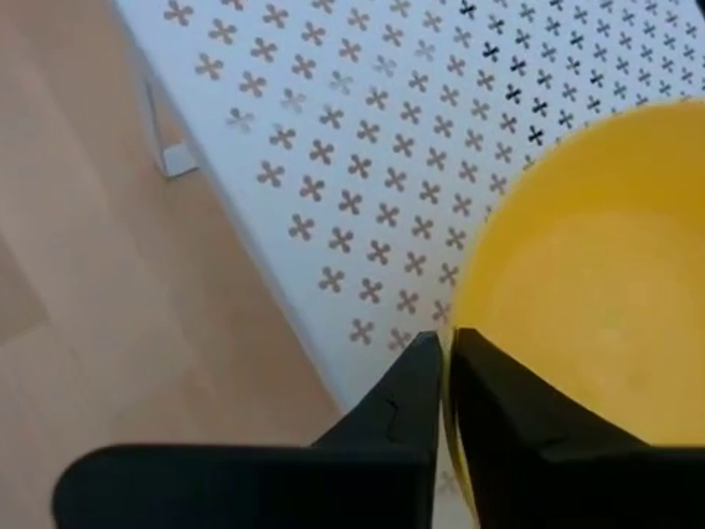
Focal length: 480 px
### Depth estimate for point [388, 84], please. Answer in m. No need to be exact. Number only.
0.14

### Depth estimate for point [389, 238], please. Answer in m. No need to be exact. Number only.
0.13

### Depth estimate for point [683, 187], please. Answer in m. No need to be exact. Number only.
0.13

### Depth estimate for point [132, 141], please. Answer in m. No need to be exact. Number only.
0.25

### Depth estimate for point [560, 81], please. Answer in m. No need to be exact. Number only.
0.16

### Depth estimate for point [44, 206], please. Answer in m. No need to be exact. Number only.
0.24

